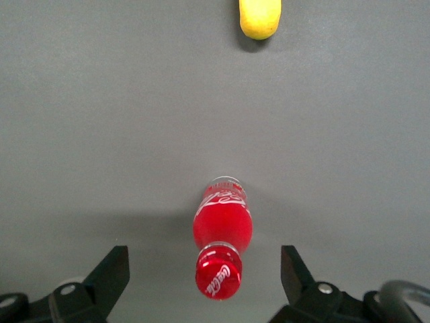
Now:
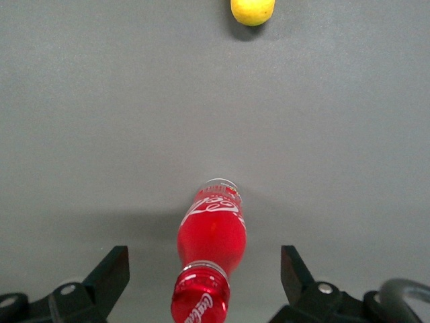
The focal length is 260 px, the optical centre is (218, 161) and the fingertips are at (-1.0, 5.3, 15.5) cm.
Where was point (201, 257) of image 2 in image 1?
[218, 239]
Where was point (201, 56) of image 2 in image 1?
[211, 65]
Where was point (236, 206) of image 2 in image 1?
[243, 200]
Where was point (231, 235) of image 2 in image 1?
[241, 223]
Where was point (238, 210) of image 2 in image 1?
[245, 204]
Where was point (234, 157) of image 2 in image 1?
[240, 157]
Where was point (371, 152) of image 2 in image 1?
[365, 154]
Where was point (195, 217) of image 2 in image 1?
[209, 207]
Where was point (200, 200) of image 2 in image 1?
[211, 195]
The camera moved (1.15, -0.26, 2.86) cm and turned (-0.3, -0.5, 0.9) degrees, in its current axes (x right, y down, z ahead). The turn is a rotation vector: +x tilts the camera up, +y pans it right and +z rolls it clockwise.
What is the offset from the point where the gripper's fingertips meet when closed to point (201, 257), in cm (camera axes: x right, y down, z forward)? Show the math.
In image 1: (218, 239)
Lens distortion: small
Corrected for the turn = (218, 239) rotated by (0.3, 0.5, -0.9) degrees = (221, 237)
Parallax in x = 221 - 201 = 20 px
Pixels from centre = 221 - 218 = 3 px
Depth = (focal length · move right - pixels from centre · move ahead) / parallax = (260 · 1.15 - 3 · 2.86) / 20 = (299 - 8.58) / 20 = 290.42 / 20 = 14.5 cm
Right of the camera = (x - centre x) · depth / focal length = (201 - 218) · 14.5 / 260 = -0.9 cm
Down from the camera = (y - centre y) · depth / focal length = (257 - 161) · 14.5 / 260 = 5.4 cm
From the fingertips = (right, down, depth) - fingertips = (-0.9, 5.4, 14.5) - (-1.0, 5.3, 15.5) = (0.1, 0.1, -1.0) cm
Between the fingers? yes
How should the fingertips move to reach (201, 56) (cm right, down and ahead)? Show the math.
In image 1: (211, 65)
Lens distortion: small
Corrected for the turn = (211, 65) rotated by (0.3, 0.5, -0.9) degrees = (212, 64)
Parallax in x = 212 - 201 = 11 px
Pixels from centre = 212 - 218 = -6 px
Depth = (focal length · move right - pixels from centre · move ahead) / parallax = (260 · 1.15 - (-6) · 2.86) / 11 = (299 - (-17.16)) / 11 = 316.16 / 11 = 28.7 cm
Right of the camera = (x - centre x) · depth / focal length = (201 - 218) · 28.7 / 260 = -1.9 cm
Down from the camera = (y - centre y) · depth / focal length = (56 - 161) · 28.7 / 260 = -11.6 cm
From the fingertips = (right, down, depth) - fingertips = (-1.9, -11.6, 28.7) - (-1.0, 5.3, 15.5) = (-0.9, -16.9, 13.2) cm
Between the fingers? no
